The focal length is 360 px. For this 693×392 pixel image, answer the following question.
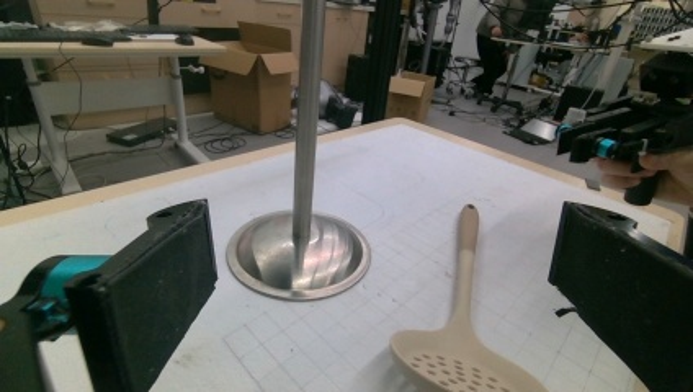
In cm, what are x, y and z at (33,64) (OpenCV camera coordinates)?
(-135.9, -57.1, 152.8)

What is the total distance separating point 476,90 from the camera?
3.926 m

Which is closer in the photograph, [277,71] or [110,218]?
[110,218]

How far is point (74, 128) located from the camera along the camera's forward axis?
2137mm

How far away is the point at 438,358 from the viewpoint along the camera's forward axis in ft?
0.860

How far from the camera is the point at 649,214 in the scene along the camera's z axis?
54.0cm

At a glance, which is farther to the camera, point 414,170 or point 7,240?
point 414,170

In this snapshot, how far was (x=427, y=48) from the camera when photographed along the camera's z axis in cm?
347.8

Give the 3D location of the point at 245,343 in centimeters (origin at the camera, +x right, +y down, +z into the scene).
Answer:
(-7.8, 11.4, 27.2)

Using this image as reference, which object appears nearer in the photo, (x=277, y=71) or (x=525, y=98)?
(x=277, y=71)

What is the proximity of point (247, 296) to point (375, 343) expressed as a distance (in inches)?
4.68

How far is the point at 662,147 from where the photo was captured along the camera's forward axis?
0.999 feet

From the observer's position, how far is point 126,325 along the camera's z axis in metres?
0.060

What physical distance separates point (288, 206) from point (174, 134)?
6.689 feet

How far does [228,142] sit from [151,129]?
1.492 ft

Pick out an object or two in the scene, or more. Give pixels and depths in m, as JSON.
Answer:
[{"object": "skimmer", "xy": [458, 343], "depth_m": 0.287}]

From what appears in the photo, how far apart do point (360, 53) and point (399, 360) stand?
363.1 centimetres

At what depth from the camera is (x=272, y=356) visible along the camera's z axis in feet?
0.870
